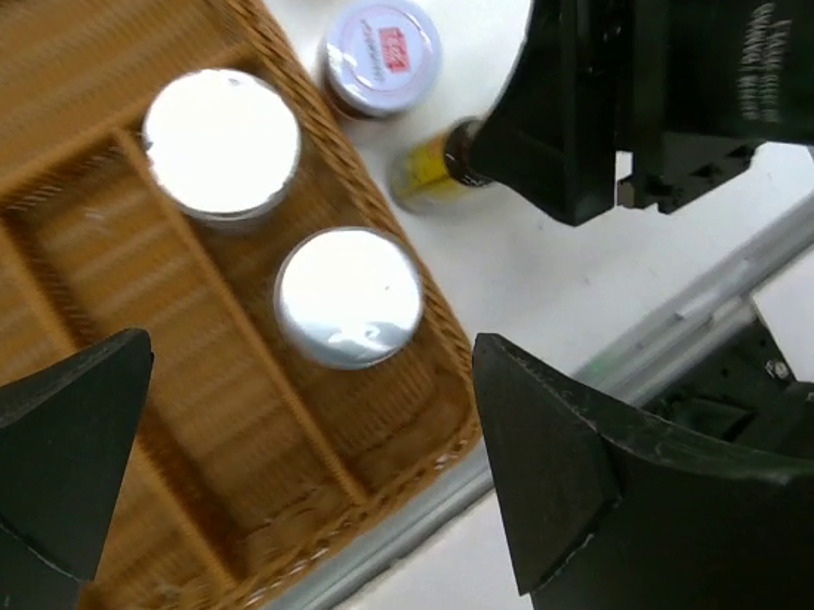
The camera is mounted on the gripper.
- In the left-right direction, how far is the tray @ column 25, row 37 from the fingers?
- 18.3 centimeters to the left
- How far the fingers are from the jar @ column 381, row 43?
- approximately 20.9 centimeters
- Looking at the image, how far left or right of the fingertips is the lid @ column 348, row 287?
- 1.3 centimeters to the right
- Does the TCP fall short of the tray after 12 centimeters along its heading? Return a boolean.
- true
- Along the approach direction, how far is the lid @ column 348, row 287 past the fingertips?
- approximately 6.6 centimeters
